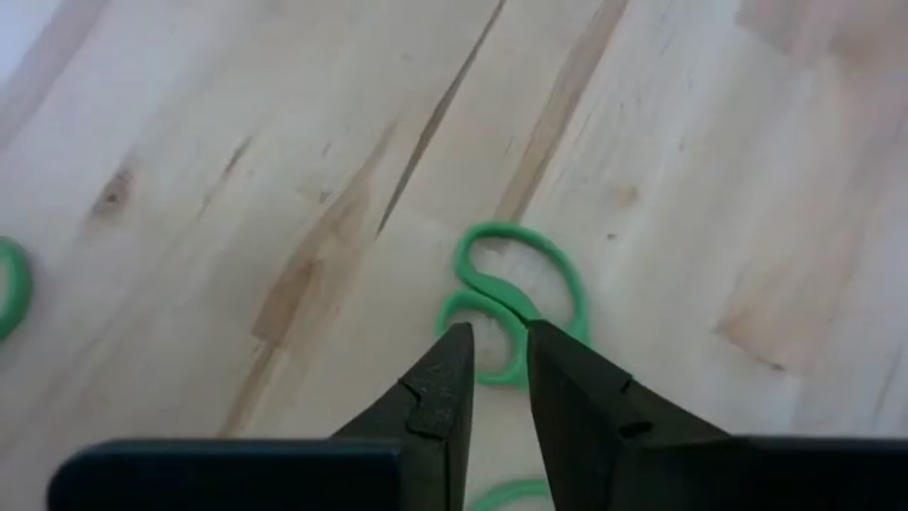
How far is the green scissors at pixel x=14, y=261 displaced vertically from the end effector's aim, in the end effector frame? Report lengths in centimetres.
It's 0.5 cm up.
How far ahead of the fingertips, along the approach axis, is the green scissors at pixel x=14, y=261? Report lengths in centimetres.
3.9 cm along the approach axis.
Do I correct left or right to get aligned with the green scissors at pixel x=14, y=261?
The green scissors at pixel x=14, y=261? left.
